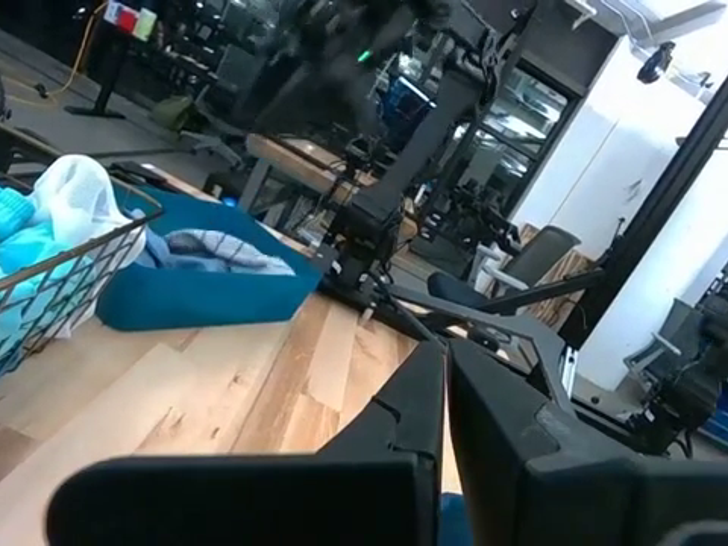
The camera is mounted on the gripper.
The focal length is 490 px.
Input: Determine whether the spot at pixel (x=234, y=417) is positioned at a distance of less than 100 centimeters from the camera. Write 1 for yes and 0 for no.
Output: 1
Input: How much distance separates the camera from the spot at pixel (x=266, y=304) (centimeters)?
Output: I'd estimate 55.5 centimeters.
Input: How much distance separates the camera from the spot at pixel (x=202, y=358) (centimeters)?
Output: 45.5 centimeters, roughly.
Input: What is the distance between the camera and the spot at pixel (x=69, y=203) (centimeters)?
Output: The camera is 33.5 centimeters from the spot at pixel (x=69, y=203).
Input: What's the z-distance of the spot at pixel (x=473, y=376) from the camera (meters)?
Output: Looks like 0.083 meters.
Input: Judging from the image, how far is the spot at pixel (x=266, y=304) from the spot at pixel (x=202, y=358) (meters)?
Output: That's roughly 0.115 meters.
